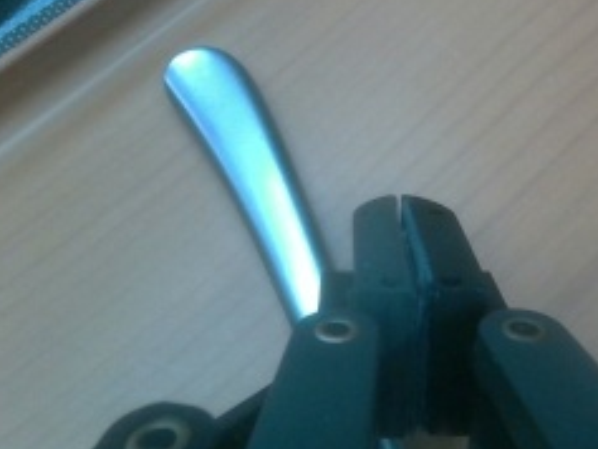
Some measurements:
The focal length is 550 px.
The distance between the lens and the point at (556,81) is 12.6 centimetres.
From where the picture was taken, the point at (190,240) is about 12.0 centimetres away.
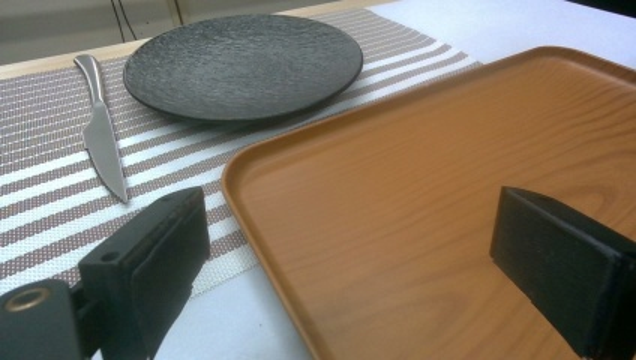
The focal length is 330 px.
The distance between the lens and the point at (30,44) is 93.3 centimetres.
From where the picture was taken, the point at (284,53) is about 31.9 centimetres away.
